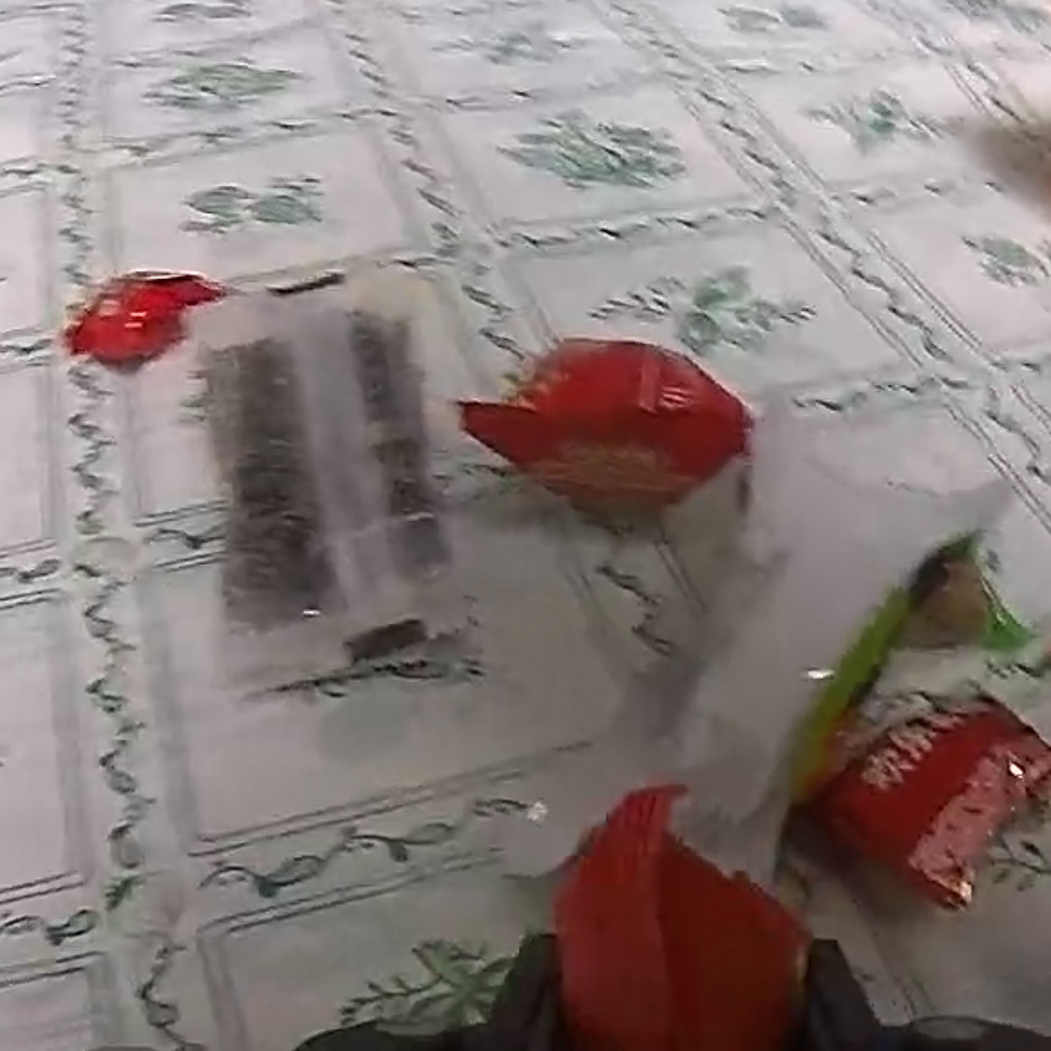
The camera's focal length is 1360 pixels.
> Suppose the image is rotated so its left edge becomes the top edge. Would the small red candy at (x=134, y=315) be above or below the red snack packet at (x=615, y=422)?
above
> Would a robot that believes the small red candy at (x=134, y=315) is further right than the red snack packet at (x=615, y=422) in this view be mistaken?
yes
